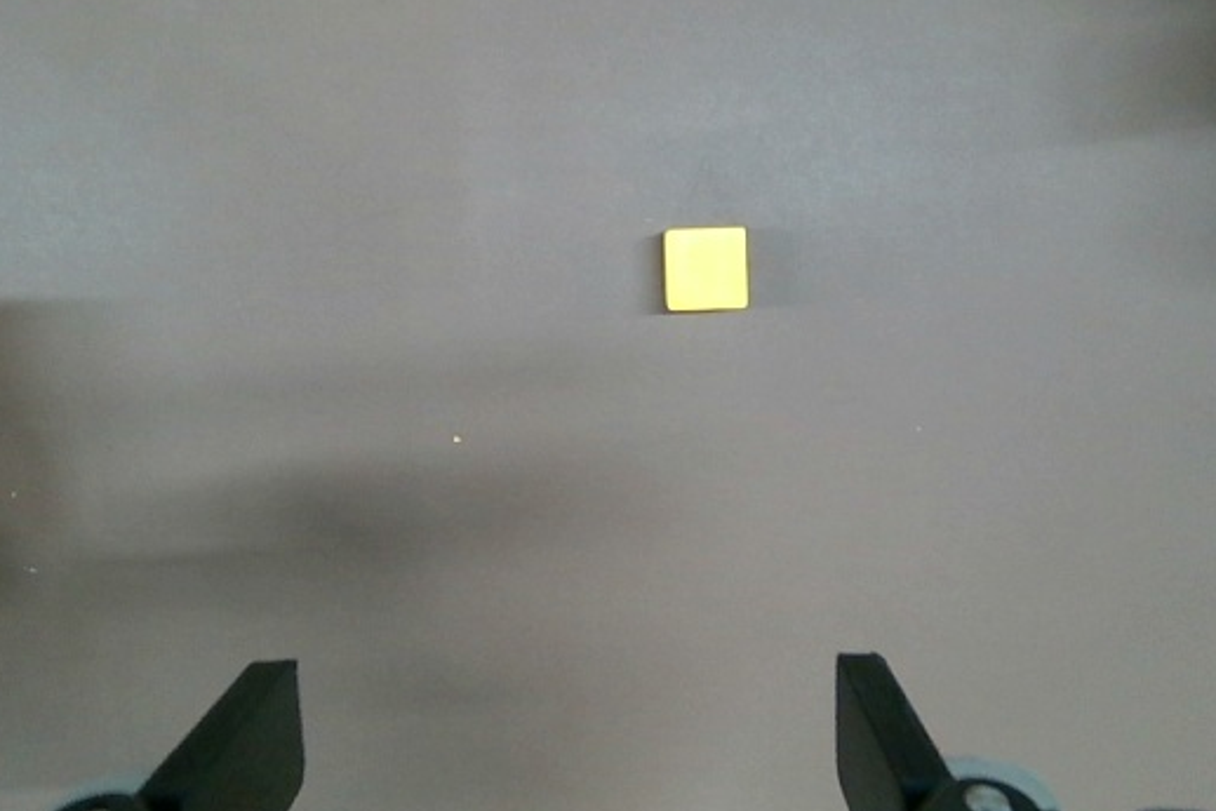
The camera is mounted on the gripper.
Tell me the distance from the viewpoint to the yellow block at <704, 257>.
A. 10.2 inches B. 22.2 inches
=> B
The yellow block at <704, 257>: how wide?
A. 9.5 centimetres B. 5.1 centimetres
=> B
